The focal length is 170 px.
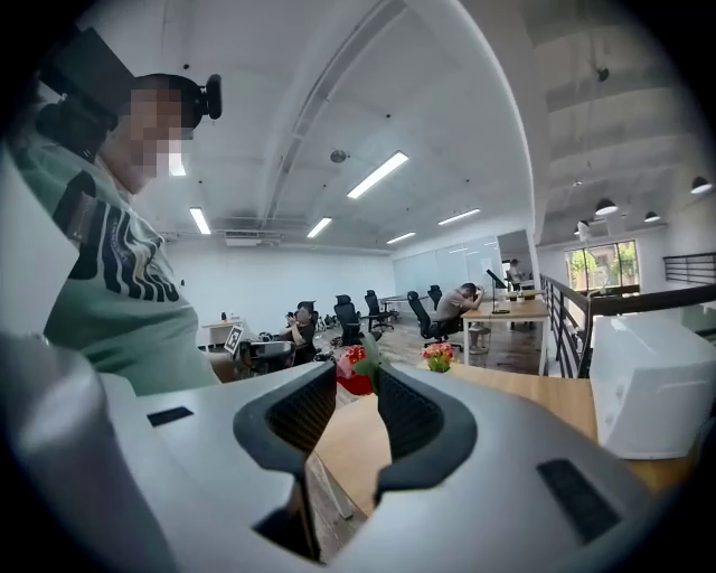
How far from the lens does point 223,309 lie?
378.6 centimetres

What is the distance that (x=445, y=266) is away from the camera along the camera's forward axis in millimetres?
5251

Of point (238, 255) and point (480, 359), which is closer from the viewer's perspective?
point (480, 359)

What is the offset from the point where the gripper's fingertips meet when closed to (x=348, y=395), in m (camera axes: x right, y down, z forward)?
(-0.125, 1.254, 1.614)

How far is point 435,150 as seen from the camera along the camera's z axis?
2552mm

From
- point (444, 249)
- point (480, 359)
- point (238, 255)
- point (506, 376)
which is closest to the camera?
point (506, 376)

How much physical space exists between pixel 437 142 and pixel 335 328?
17.788ft

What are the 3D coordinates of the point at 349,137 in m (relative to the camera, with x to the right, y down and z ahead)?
(-0.164, -2.278, 2.178)

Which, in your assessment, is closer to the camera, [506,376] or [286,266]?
[506,376]

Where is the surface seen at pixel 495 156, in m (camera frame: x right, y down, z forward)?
(2.774, -2.584, 2.422)

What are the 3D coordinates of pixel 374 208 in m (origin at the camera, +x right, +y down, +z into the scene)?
(0.427, -2.199, 4.837)

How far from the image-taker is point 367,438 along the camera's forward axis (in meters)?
0.41

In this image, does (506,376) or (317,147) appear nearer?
(506,376)

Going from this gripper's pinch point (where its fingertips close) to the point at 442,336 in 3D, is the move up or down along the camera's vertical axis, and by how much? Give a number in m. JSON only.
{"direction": "down", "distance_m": 0.783}

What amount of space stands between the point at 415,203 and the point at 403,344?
13.074 ft

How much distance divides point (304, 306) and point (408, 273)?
192.78 inches

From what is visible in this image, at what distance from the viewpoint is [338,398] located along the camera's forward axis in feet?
5.48

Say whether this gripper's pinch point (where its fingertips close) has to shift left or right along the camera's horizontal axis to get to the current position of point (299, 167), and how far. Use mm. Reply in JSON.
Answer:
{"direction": "left", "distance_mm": 1124}

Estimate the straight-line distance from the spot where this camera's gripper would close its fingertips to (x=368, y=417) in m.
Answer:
0.60

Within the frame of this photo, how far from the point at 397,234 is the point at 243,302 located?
19.213 feet

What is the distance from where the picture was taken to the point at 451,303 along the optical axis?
2231 mm

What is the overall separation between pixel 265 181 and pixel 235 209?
55.70 inches

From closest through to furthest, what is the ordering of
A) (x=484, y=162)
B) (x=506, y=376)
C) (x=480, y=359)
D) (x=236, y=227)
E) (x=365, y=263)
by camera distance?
(x=506, y=376), (x=480, y=359), (x=484, y=162), (x=236, y=227), (x=365, y=263)

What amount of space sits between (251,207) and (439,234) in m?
5.67

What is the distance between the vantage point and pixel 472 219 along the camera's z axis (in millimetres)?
4531

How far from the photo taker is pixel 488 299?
13.672 ft

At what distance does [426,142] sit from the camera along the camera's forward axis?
2.36 m
